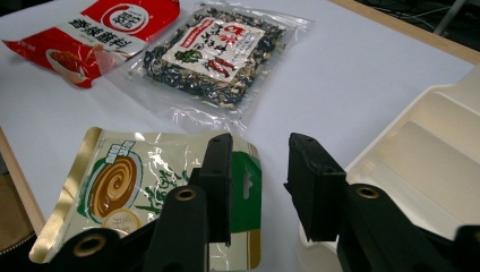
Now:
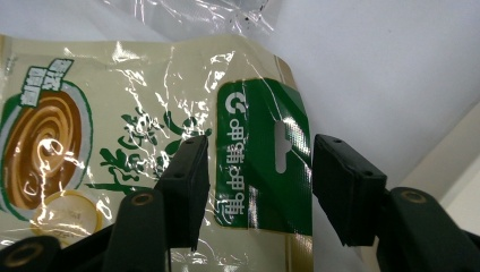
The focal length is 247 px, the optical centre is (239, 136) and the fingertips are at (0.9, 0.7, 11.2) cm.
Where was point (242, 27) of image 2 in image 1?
[230, 127]
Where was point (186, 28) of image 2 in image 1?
[199, 127]
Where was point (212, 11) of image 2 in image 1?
[214, 119]
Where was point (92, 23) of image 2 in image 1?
[147, 124]
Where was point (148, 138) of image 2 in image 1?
[172, 184]
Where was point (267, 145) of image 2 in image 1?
[239, 184]
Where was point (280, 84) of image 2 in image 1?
[248, 155]
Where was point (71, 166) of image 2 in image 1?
[128, 195]
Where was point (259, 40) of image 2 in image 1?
[239, 134]
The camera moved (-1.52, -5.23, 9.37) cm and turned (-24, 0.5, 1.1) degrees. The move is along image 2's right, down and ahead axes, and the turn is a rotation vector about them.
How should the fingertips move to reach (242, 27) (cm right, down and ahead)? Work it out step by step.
Match in image 1: (230, 127)
Lens distortion: small
With the camera's turn undone = (230, 127) rotated by (24, -0.5, -1.1) degrees = (225, 15)
Disparity in x = 225 - 242 = -17 px
Pixels from centre = 225 - 239 = -14 px
Depth = (focal length * move right - pixels from centre * move ahead) / disparity = (247 * (-1.52) - (-14) * 9.37) / (-17) = (-375.44 - (-131.18)) / (-17) = -244.26 / (-17) = 14.4 cm
Right of the camera = (x - centre x) * depth / focal length = (242 - 239) * 14.4 / 247 = 0.2 cm
Down from the camera = (y - centre y) * depth / focal length = (27 - 136) * 14.4 / 247 = -6.4 cm
From the fingertips = (right, down, depth) - fingertips = (0.2, -6.4, 14.4) - (0.9, 0.7, 11.2) = (-0.7, -7.1, 3.2) cm
Is that point where the fingertips would close? no
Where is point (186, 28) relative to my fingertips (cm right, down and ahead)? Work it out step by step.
Match in image 1: (199, 127)
Lens distortion: small
With the camera's turn undone = (199, 127) rotated by (24, -0.5, -1.1) degrees = (191, 16)
Disparity in y = 16 - 28 = -12 px
Pixels from centre = 16 - 136 = -120 px
Depth = (focal length * move down - pixels from centre * move ahead) / disparity = (247 * (-5.23) - (-120) * 9.37) / (-12) = (-1291.81 - (-1124.4)) / (-12) = -167.41 / (-12) = 14.0 cm
Right of the camera = (x - centre x) * depth / focal length = (186 - 239) * 14.0 / 247 = -3.0 cm
Down from the camera = (y - centre y) * depth / focal length = (28 - 136) * 14.0 / 247 = -6.1 cm
From the fingertips = (right, down, depth) - fingertips = (-3.0, -6.1, 14.0) - (0.9, 0.7, 11.2) = (-3.9, -6.8, 2.8) cm
Is that point where the fingertips would close? no
